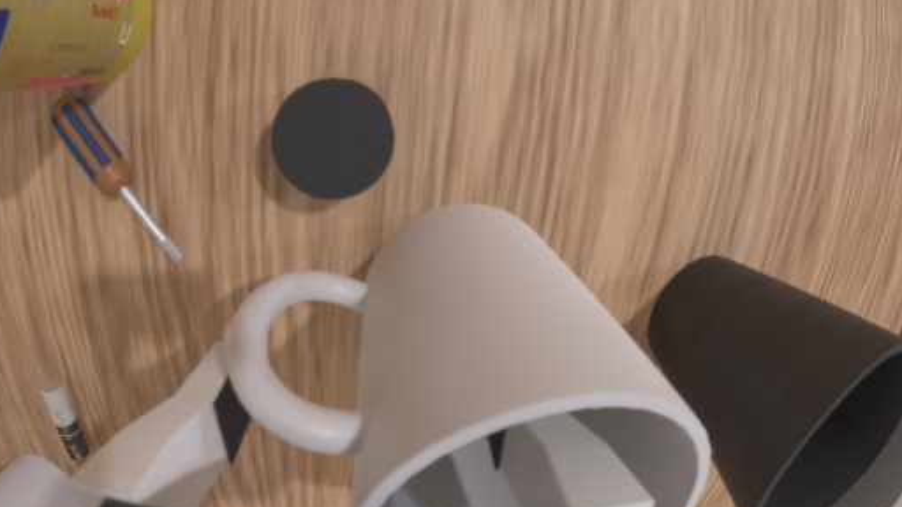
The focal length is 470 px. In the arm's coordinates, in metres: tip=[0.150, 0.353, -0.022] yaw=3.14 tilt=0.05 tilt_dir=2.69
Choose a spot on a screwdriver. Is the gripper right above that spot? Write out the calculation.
Screwdriver: pixel (103, 161)
Spot straight below the gripper: (369, 291)
Gap right in the picture ≈ -0.098 m
Gap up in the picture ≈ 0.061 m
Picture right, in the arm's axes = (cos(yaw), sin(yaw)) = (cos(3.14), sin(3.14)) = (-1.000, 0.002)
Picture up, in the arm's axes = (-sin(yaw), cos(yaw)) = (-0.002, -1.000)
Move = gap right · picture right + gap up · picture up = -0.098 · (-1.000, 0.002) + 0.061 · (-0.002, -1.000) = (0.098, -0.061) m
Goal = tip + move = (0.150, 0.353) + (0.098, -0.061) = (0.248, 0.292) m
Length of the move = √(0.098² + (-0.061)²) = 0.115 m
Lined up (within 0.02 m)? 0.115 ≥ 0.02, so no
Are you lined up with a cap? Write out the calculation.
Cap: pixel (333, 138)
Spot straight below the gripper: (369, 291)
Gap right in the picture ≈ -0.008 m
Gap up in the picture ≈ 0.064 m
Picture right, in the arm's axes = (cos(yaw), sin(yaw)) = (cos(3.14), sin(3.14)) = (-1.000, 0.002)
Picture up, in the arm's axes = (-sin(yaw), cos(yaw)) = (-0.002, -1.000)
Move = gap right · picture right + gap up · picture up = -0.008 · (-1.000, 0.002) + 0.064 · (-0.002, -1.000) = (0.008, -0.064) m
Goal = tip + move = (0.150, 0.353) + (0.008, -0.064) = (0.158, 0.289) m
Length of the move = √(0.008² + (-0.064)²) = 0.064 m
Lined up (within 0.02 m)? 0.064 ≥ 0.02, so no
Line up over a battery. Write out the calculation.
Battery: pixel (66, 418)
Spot straight below the gripper: (369, 291)
Gap right in the picture ≈ -0.167 m
Gap up in the picture ≈ -0.070 m
Picture right, in the arm's axes = (cos(yaw), sin(yaw)) = (cos(3.14), sin(3.14)) = (-1.000, 0.002)
Picture up, in the arm's axes = (-sin(yaw), cos(yaw)) = (-0.002, -1.000)
Move = gap right · picture right + gap up · picture up = -0.167 · (-1.000, 0.002) + (-0.070) · (-0.002, -1.000) = (0.167, 0.070) m
Goal = tip + move = (0.150, 0.353) + (0.167, 0.070) = (0.317, 0.423) m
Length of the move = √(0.167² + 0.070²) = 0.181 m
Lined up to begin with (within 0.02 m)? 0.181 ≥ 0.02, so no
